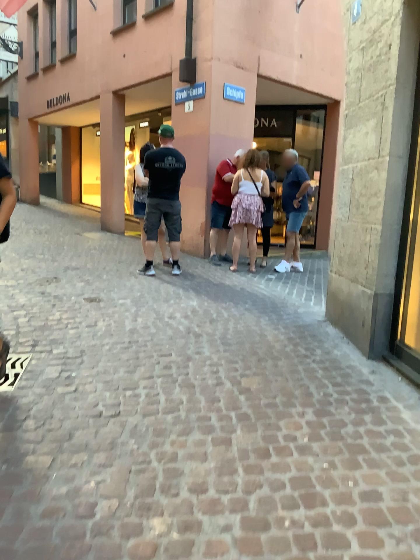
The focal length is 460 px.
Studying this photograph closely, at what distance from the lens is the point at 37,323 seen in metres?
3.72

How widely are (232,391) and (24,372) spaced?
128 centimetres

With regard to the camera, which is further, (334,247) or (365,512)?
(334,247)

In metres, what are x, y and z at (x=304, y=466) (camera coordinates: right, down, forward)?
(0.41, 0.82, 2.00)

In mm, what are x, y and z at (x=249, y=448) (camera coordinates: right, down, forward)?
(183, 793, 2113)

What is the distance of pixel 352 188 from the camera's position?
360 centimetres

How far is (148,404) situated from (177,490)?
0.72 meters

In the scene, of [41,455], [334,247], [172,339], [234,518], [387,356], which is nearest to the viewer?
[234,518]

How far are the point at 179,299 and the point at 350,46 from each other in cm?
267

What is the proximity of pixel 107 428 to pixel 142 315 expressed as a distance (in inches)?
74.7

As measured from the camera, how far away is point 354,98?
356cm

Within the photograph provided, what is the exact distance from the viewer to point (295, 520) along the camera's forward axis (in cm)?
166

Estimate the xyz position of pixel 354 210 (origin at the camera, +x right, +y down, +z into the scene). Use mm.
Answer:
(1112, -489, 3559)

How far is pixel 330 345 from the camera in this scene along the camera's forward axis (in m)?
3.56

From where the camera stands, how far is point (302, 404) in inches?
101

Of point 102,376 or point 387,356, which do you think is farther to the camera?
point 387,356

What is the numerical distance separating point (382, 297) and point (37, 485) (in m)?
2.33

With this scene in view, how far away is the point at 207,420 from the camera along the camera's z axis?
7.74 feet

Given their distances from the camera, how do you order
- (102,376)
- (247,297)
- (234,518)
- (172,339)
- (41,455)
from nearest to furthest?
(234,518) < (41,455) < (102,376) < (172,339) < (247,297)

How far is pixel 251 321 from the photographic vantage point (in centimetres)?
405

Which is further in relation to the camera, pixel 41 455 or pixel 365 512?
pixel 41 455

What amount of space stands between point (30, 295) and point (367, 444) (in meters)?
3.43

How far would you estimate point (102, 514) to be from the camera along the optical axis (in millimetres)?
1662
